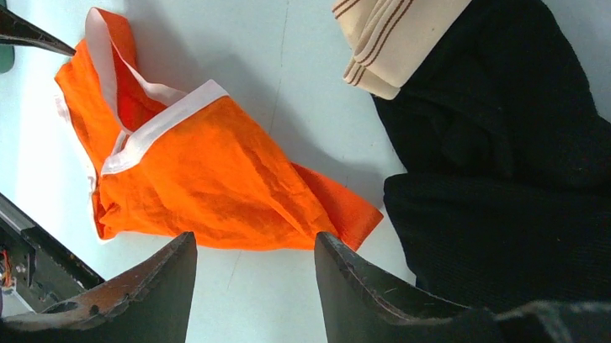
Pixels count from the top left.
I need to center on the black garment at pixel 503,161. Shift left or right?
right

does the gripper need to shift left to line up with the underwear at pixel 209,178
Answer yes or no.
Yes.

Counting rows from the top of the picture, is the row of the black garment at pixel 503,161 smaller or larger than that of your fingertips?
Smaller.

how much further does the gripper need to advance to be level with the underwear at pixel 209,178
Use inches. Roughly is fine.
4

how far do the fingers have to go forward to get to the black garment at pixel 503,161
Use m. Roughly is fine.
0.04

